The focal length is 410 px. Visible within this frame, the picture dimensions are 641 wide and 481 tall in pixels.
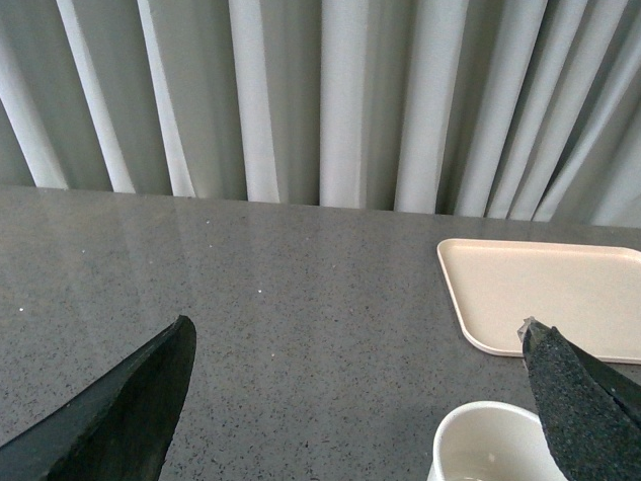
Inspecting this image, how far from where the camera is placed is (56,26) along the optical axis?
24.04 inches

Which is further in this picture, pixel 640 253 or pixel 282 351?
pixel 640 253

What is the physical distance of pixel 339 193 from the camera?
693 mm

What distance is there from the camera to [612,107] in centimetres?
56.3

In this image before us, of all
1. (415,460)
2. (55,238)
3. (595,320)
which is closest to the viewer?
(415,460)

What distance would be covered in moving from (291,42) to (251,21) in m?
0.068

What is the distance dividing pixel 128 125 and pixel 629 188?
2.679ft

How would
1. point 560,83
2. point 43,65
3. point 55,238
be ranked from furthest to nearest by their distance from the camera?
point 43,65 → point 55,238 → point 560,83

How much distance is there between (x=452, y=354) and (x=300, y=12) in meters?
0.494

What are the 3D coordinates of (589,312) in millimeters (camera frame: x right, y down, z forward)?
(315, 84, 468)

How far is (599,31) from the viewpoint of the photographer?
0.507 metres

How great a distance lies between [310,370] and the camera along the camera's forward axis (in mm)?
388

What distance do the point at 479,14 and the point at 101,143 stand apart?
616 millimetres

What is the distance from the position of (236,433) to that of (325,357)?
4.46 inches

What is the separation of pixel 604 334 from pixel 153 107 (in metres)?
0.701

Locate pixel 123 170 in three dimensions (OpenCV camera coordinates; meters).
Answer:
(-0.346, -0.122, 0.704)

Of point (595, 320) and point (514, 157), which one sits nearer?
point (595, 320)

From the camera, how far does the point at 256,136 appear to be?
644 mm

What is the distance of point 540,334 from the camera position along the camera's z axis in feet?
0.306

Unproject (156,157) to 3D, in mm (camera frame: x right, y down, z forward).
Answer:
(-289, -146, 711)

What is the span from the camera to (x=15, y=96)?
2.118 feet

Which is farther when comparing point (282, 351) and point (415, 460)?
point (282, 351)

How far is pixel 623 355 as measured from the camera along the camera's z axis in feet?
1.333
